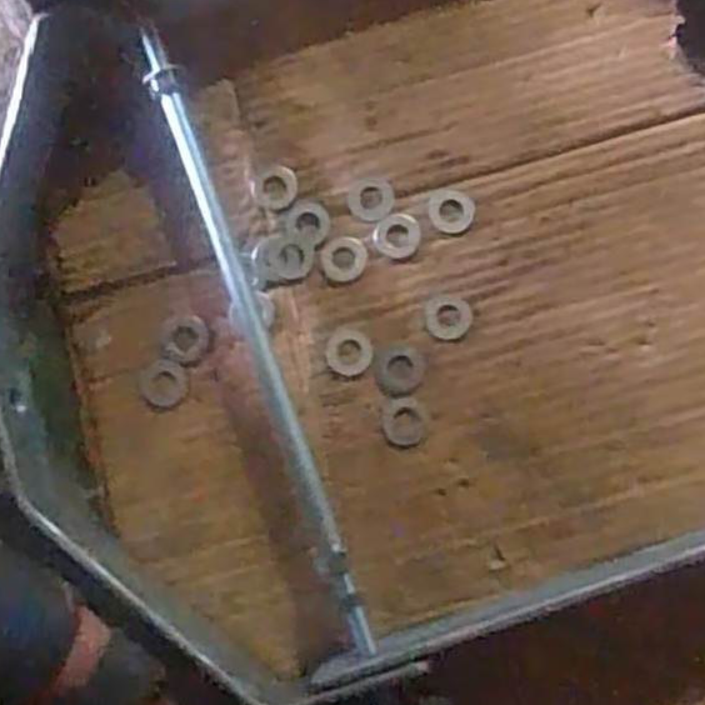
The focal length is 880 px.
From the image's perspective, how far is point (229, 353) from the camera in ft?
1.575

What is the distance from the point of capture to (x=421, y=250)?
0.474 meters

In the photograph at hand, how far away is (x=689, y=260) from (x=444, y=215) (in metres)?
0.134

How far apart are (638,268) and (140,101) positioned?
28.6 cm

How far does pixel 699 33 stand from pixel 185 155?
0.983ft

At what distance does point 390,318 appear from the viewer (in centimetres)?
47.1

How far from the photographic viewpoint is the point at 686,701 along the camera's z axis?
1.436 ft

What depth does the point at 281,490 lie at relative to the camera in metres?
0.461

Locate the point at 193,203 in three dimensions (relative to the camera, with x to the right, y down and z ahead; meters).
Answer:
(-0.088, -0.083, 0.490)

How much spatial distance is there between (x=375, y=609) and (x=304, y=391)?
4.59 inches

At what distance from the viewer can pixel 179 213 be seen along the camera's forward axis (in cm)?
49.0

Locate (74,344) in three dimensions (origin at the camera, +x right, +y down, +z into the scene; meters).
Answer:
(-0.150, -0.005, 0.490)

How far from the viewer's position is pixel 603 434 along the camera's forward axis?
45.4cm

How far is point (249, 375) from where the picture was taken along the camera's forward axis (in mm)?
476

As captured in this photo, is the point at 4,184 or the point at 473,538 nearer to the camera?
the point at 473,538

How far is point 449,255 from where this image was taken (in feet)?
1.552

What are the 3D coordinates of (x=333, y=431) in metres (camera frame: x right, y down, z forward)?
(-0.010, 0.041, 0.467)

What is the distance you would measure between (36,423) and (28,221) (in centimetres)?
11.3

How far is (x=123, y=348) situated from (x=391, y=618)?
0.659ft
